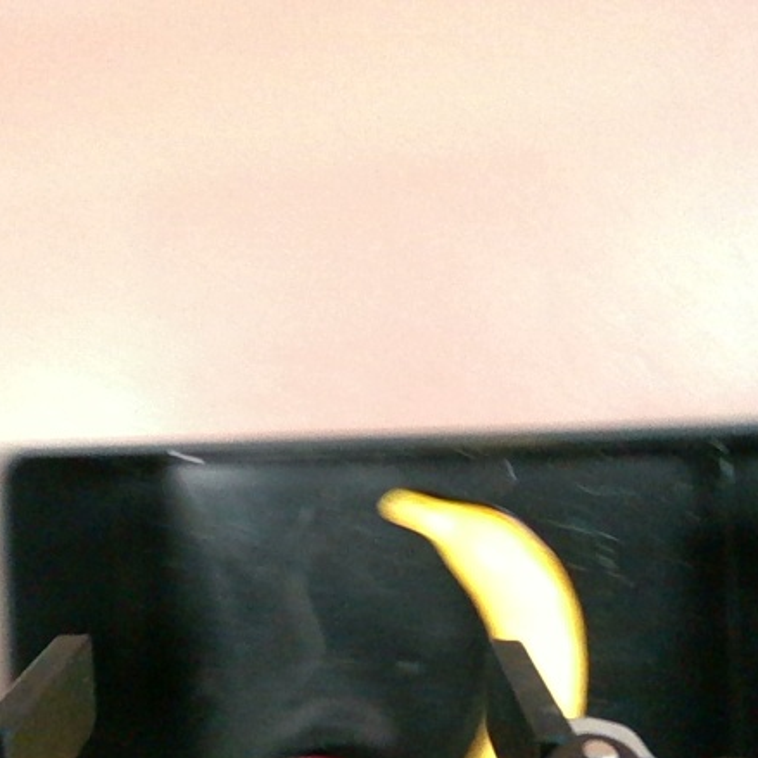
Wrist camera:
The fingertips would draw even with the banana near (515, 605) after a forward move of 137 millimetres.
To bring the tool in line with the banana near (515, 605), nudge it right.
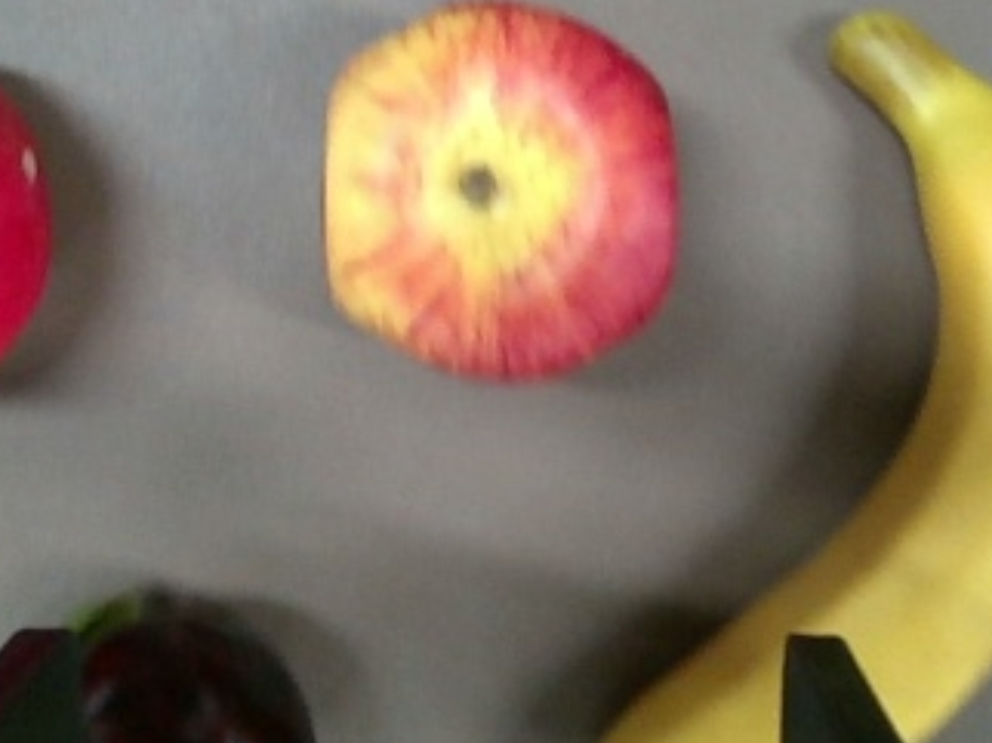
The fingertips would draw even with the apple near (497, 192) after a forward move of 45 millimetres.
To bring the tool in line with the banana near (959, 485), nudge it right.
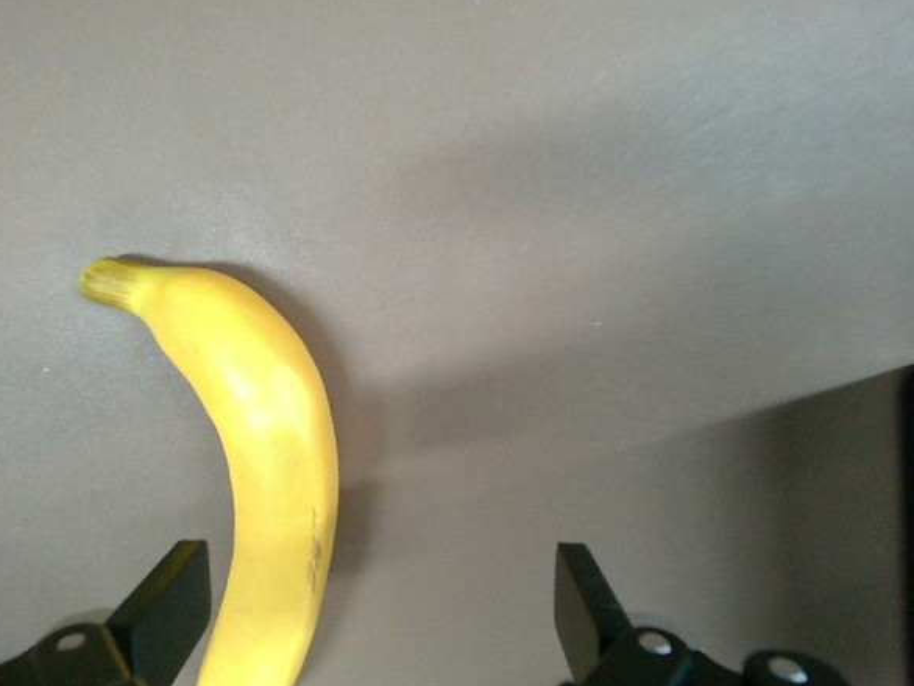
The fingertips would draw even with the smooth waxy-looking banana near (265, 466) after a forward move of 38 millimetres.
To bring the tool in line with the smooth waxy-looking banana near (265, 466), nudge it left.
